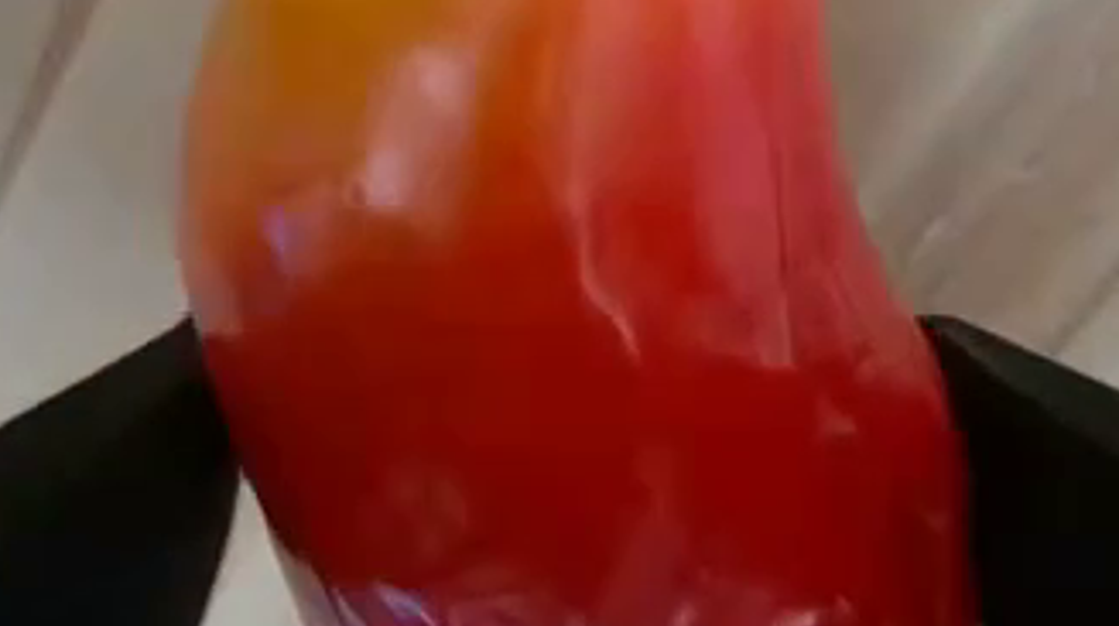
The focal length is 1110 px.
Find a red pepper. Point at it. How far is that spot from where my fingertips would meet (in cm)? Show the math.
Where the fingertips would meet: pixel (585, 359), depth ≈ 10.9 cm
Red pepper: pixel (559, 265), depth ≈ 7.6 cm
Ahead = object depth - fingertip depth = 7.6 - 10.9 = -3.3 cm
Right of the fingertips ≈ -0.5 cm
Down from the fingertips ≈ -1.2 cm
Distance = √(ahead² + right² + down²) = √((-3.3)² + (-0.5)² + (-1.2)²) = 3.5 cm
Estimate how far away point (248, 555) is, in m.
0.14
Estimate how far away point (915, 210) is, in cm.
12.8
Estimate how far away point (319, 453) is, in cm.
8.2
